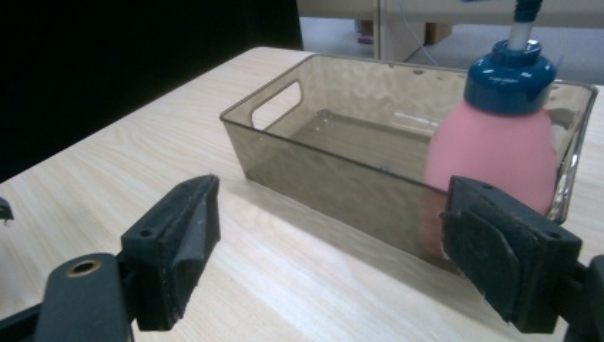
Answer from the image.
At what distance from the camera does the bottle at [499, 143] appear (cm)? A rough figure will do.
16

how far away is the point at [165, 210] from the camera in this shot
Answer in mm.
74

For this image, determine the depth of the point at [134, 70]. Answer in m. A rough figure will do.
0.98

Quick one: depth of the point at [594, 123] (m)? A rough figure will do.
0.31

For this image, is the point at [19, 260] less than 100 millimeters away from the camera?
no

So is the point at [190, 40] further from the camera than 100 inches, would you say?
no

